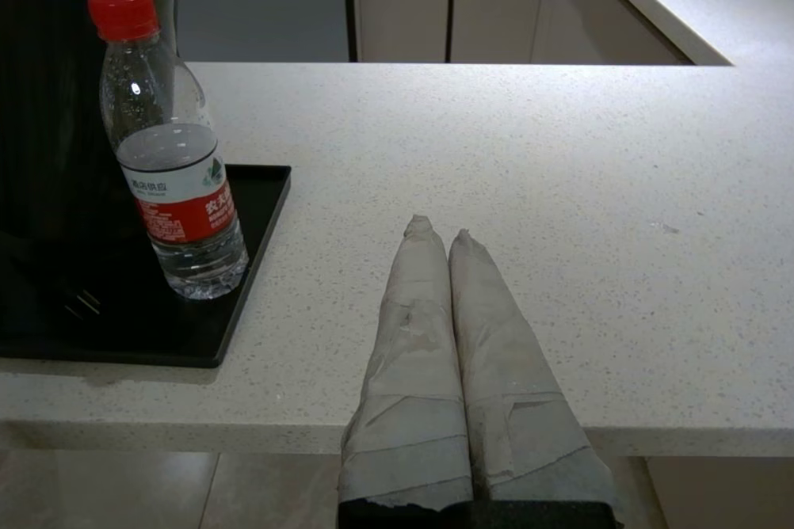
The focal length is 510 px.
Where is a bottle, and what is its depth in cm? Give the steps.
Pixel: (158, 125)
Endpoints: (118, 160), (214, 128)
Span in pixels = √((214 − 118)² + (160 − 128)²) = 101 px
Actual span ≈ 6.2 cm
Depth = focal length × actual span ÷ span in pixels = 510 × 6.2 ÷ 101 = 31.3 cm
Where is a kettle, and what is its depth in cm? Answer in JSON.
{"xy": [17, 68], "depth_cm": 32.3}
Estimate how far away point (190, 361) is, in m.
0.35
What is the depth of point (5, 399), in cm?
33.7
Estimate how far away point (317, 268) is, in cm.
43.4
